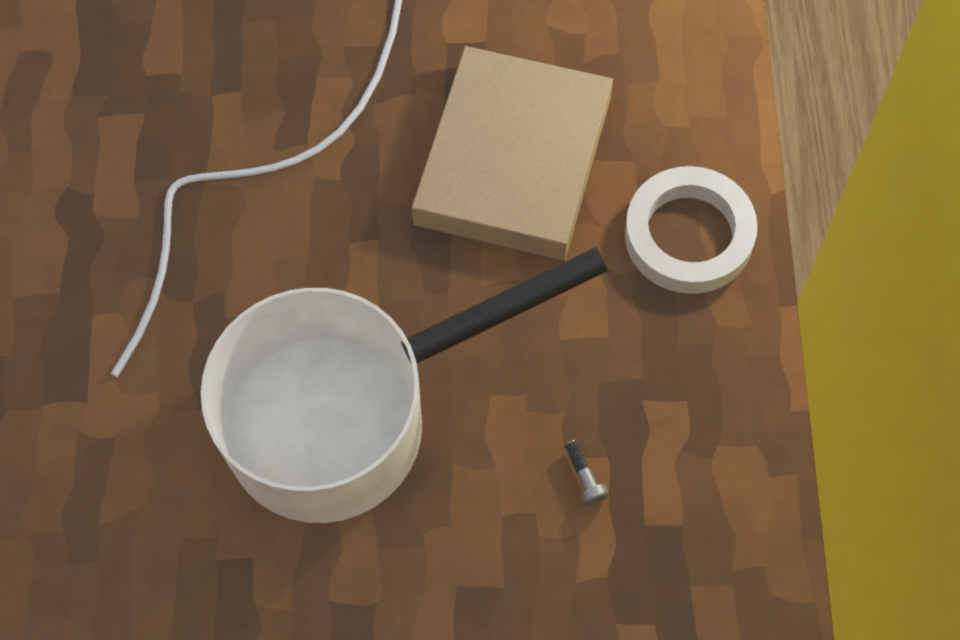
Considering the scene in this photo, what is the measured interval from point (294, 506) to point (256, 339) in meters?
0.148

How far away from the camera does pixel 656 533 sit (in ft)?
4.056

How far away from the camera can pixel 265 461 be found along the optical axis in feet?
4.143

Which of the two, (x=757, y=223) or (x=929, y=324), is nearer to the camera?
(x=757, y=223)

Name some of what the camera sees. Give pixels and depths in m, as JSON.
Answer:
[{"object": "bolt", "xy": [585, 476], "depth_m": 1.239}, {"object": "box", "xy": [513, 153], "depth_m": 1.343}]

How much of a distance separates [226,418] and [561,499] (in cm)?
28.5

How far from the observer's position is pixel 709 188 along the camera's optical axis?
1.336m

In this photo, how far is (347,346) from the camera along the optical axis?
1.303m

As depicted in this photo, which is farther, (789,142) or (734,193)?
(789,142)

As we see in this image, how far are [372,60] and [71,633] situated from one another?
580 millimetres

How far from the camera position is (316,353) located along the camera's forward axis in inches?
51.23

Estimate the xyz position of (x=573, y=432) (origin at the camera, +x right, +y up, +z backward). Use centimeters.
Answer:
(7.8, -9.4, -127.2)

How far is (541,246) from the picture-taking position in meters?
1.323

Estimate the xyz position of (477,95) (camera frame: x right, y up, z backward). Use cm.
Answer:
(-0.2, 20.1, -136.8)

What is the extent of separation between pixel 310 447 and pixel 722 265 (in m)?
0.382

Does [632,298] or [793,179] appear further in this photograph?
[793,179]

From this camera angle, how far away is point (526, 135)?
135.0cm

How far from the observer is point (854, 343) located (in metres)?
1.901
